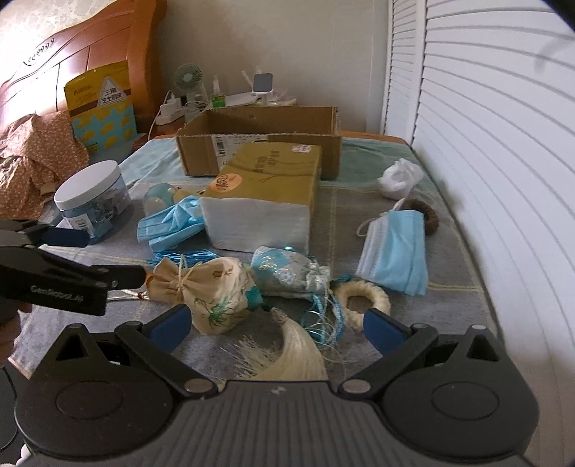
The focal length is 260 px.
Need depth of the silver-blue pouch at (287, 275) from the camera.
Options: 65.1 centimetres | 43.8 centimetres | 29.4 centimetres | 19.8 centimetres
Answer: 19.8 centimetres
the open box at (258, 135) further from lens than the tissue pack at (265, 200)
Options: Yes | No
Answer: Yes
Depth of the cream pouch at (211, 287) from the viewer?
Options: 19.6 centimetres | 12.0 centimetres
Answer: 19.6 centimetres
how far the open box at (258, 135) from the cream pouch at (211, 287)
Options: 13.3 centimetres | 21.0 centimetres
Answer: 21.0 centimetres
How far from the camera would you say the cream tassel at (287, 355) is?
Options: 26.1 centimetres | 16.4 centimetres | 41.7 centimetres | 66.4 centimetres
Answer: 16.4 centimetres
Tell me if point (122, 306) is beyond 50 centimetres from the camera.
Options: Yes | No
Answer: No
